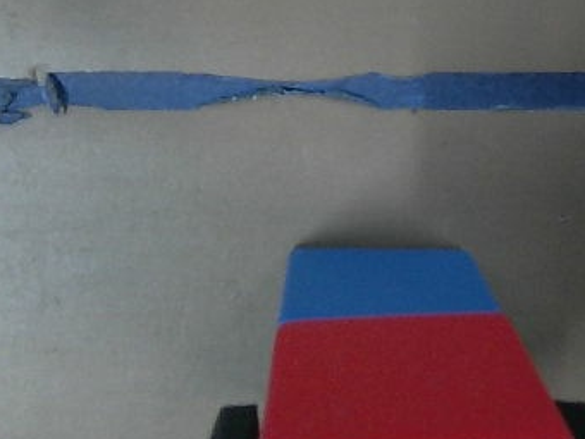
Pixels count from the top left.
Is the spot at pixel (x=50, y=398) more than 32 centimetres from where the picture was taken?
No.
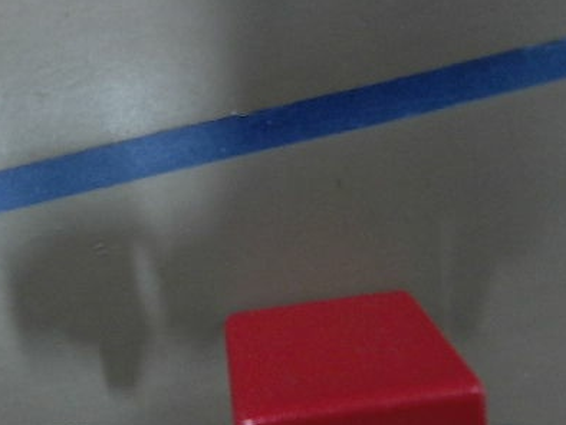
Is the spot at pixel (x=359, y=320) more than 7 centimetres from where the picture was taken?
Yes.
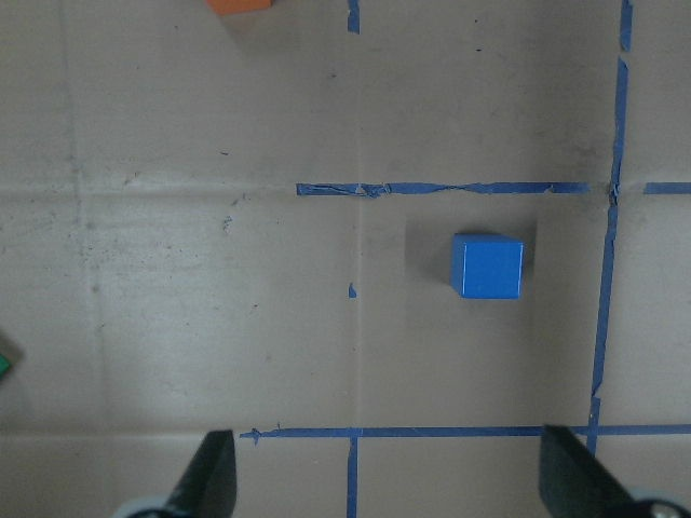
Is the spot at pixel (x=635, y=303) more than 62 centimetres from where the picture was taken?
No.
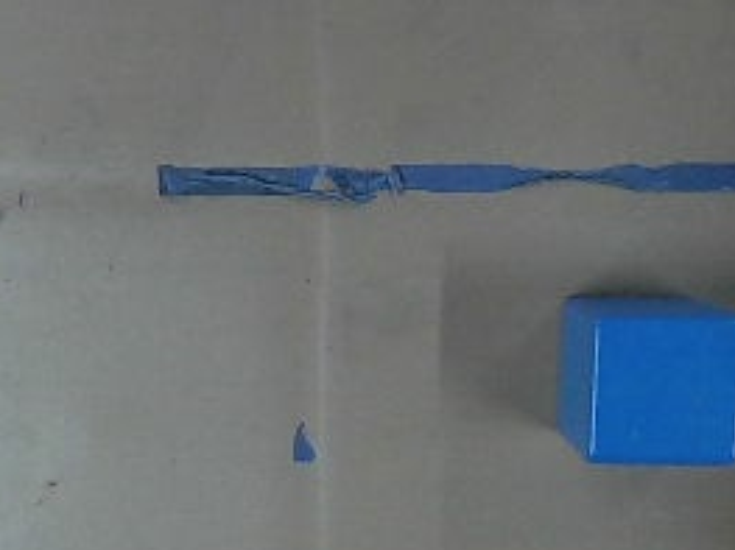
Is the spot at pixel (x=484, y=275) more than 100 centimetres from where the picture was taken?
No.
